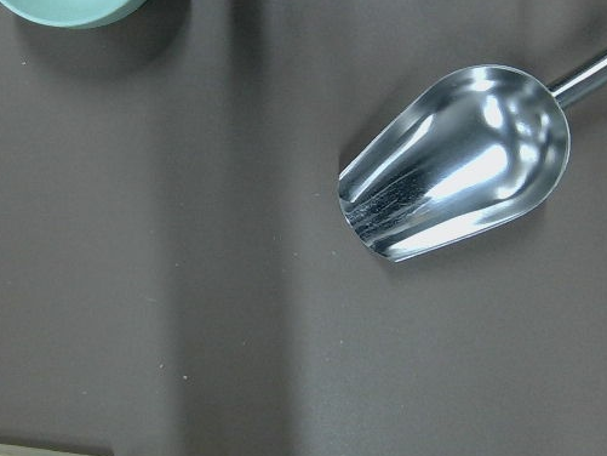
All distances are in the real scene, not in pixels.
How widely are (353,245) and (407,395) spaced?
112 millimetres

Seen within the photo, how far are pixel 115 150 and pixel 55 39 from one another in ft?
0.312

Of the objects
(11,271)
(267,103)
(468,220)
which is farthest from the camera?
(11,271)

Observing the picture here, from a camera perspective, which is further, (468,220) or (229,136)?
(229,136)

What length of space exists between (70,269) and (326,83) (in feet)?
0.768

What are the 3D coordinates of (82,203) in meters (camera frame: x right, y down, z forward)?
(-0.164, -0.019, 0.412)

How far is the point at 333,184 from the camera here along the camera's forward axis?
1.296ft

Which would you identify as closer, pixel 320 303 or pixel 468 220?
pixel 468 220

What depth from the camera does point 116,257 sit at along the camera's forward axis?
0.412 meters

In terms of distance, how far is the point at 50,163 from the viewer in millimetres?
412

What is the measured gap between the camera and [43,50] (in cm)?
40.6

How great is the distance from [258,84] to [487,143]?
0.527ft

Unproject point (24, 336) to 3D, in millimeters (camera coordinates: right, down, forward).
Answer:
(-213, 83, 423)

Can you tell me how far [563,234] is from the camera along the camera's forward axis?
38.3 centimetres

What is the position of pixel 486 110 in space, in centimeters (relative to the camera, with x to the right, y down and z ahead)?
(11.6, -7.4, 35.8)

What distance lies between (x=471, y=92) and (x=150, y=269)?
254 mm

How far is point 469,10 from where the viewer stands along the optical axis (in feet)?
1.240

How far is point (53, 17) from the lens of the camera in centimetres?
36.4

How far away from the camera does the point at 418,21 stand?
38.1 centimetres

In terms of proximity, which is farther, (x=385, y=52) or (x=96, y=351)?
(x=96, y=351)

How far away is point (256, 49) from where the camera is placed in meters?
0.393

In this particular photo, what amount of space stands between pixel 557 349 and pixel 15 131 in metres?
0.420

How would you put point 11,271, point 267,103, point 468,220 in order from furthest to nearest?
1. point 11,271
2. point 267,103
3. point 468,220
